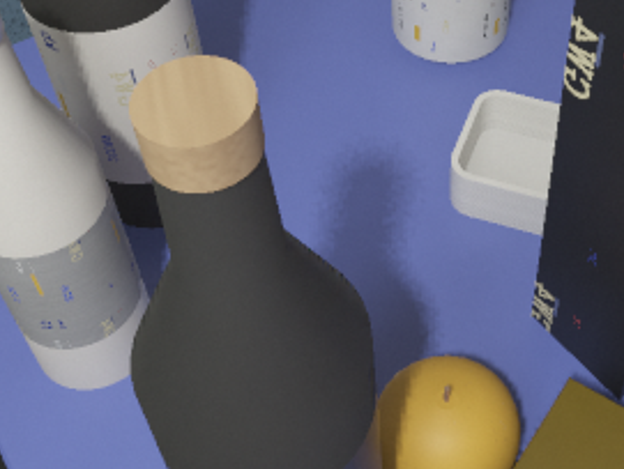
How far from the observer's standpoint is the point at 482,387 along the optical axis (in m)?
0.474

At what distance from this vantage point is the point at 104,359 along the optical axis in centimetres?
54.4

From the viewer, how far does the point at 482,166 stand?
24.35 inches

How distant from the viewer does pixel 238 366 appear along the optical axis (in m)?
0.312

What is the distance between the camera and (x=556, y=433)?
457 mm

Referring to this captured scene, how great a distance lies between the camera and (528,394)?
1.756 feet

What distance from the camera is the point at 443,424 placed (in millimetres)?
464

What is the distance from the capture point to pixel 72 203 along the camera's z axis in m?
0.457
